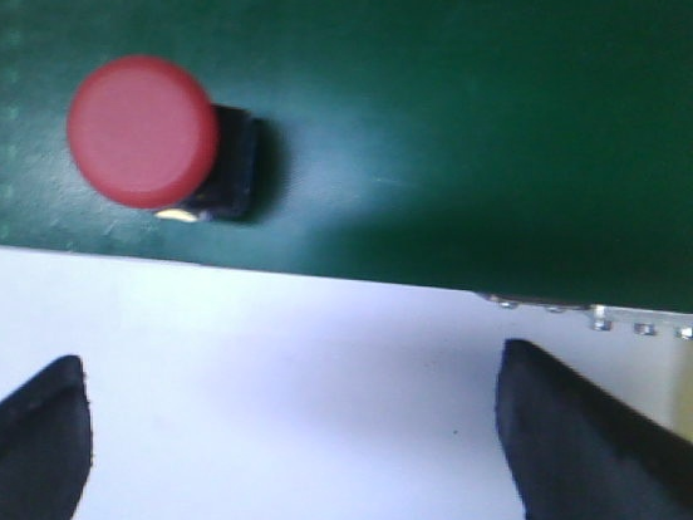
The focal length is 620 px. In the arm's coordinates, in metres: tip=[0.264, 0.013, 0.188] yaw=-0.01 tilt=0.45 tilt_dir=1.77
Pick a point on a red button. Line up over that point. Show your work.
Red button: pixel (142, 118)
Where the gripper would land: (337, 324)
Offset right in the picture ≈ -0.040 m
Offset up in the picture ≈ 0.061 m
Picture right, in the arm's axes = (cos(yaw), sin(yaw)) = (cos(-0.01), sin(-0.01)) = (1.000, -0.010)
Picture up, in the arm's axes = (-sin(yaw), cos(yaw)) = (0.010, 1.000)
Move = offset right × picture right + offset up × picture up = -0.040 × (1.000, -0.010) + 0.061 × (0.010, 1.000) = (-0.039, 0.061) m
Target = tip + move = (0.264, 0.013) + (-0.039, 0.061) = (0.225, 0.074) m
Distance to move = √((-0.039)² + 0.061²) = 0.072 m
Lined up to begin with (within 0.02 m)? 0.072 ≥ 0.02, so no
